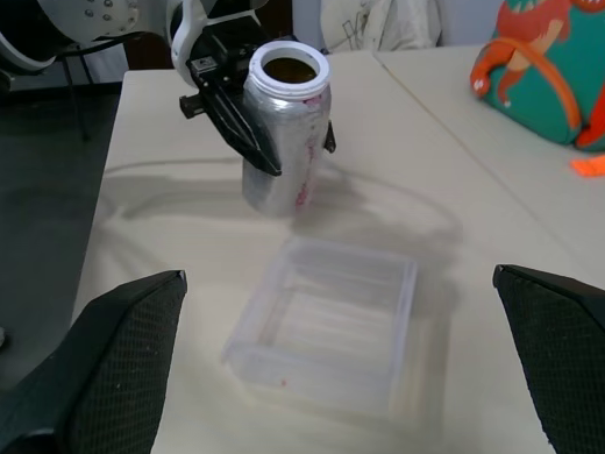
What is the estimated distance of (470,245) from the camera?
40.0cm

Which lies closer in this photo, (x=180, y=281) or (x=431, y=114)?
(x=180, y=281)

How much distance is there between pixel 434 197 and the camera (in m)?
0.460

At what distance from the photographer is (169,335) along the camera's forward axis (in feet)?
0.298

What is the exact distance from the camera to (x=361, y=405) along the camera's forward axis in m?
0.283

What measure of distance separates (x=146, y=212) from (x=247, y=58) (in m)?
0.207

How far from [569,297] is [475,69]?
0.633m

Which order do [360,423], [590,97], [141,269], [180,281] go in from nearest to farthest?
[180,281]
[360,423]
[141,269]
[590,97]

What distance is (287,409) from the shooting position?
0.283 meters

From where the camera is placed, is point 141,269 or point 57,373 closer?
point 57,373

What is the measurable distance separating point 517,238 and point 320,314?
0.198 meters

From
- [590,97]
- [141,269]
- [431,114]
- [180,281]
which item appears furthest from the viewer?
[431,114]

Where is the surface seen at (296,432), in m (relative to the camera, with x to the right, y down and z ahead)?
(-0.004, 0.123, 0.271)

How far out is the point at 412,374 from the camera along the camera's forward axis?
299mm

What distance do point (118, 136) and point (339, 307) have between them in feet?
1.214

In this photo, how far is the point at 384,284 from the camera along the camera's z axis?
14.30 inches

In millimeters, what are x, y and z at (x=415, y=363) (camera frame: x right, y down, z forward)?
(77, 92, 306)

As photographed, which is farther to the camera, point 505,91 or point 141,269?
point 505,91

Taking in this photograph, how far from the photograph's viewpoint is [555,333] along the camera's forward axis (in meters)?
0.078

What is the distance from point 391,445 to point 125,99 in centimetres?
56.6

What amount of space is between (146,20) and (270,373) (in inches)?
10.45

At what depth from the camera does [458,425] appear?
10.64 inches

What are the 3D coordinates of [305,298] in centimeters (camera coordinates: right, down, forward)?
(0.2, 5.5, 35.4)
